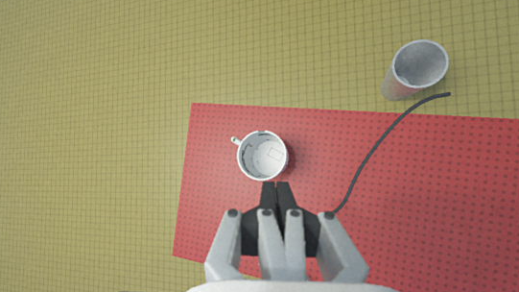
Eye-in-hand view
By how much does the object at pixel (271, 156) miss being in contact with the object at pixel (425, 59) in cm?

18.5

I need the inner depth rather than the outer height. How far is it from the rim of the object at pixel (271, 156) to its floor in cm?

8.1

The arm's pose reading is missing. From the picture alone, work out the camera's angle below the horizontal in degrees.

75

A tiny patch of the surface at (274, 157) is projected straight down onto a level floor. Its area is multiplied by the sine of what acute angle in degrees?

90

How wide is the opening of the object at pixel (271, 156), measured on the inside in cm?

7.8

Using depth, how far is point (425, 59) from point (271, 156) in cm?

28.8

